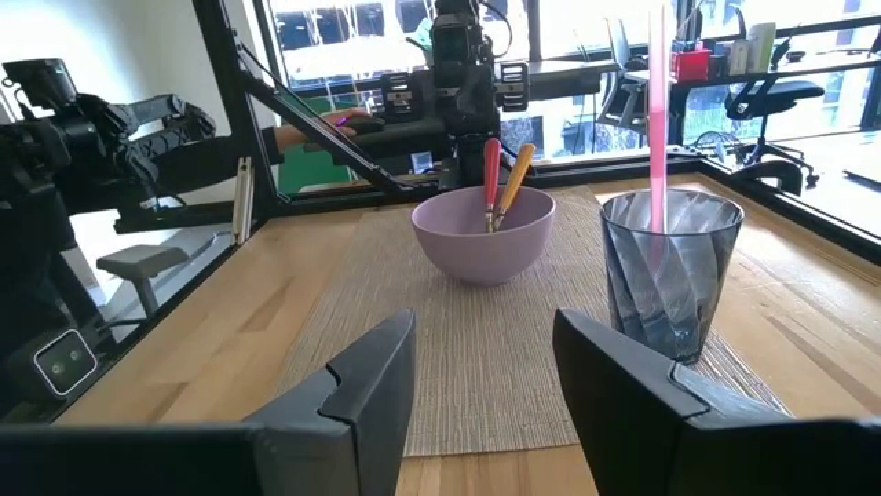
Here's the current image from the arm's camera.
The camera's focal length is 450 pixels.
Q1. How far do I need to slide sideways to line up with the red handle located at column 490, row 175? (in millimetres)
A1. right 43

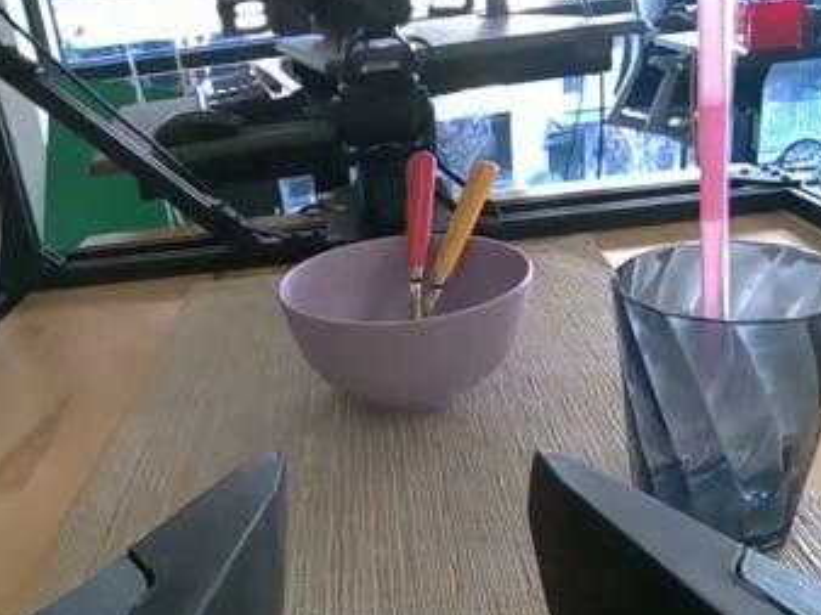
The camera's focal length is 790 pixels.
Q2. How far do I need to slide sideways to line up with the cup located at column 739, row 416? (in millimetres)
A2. right 141

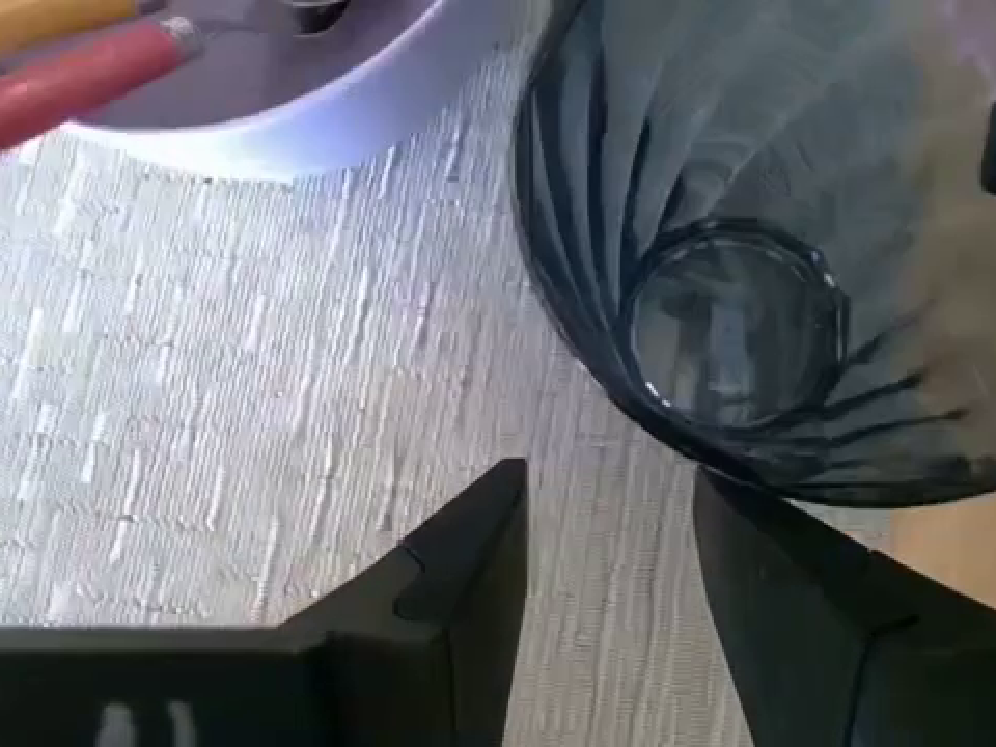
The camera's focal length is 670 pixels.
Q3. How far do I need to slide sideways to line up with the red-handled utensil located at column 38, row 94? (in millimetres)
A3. left 109

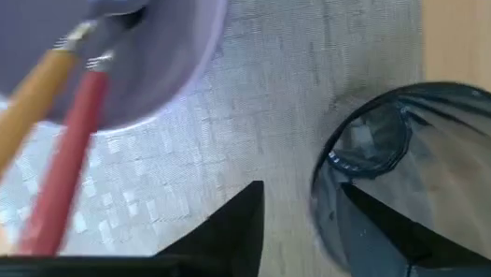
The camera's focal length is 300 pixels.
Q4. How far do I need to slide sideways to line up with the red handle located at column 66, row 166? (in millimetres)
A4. left 104

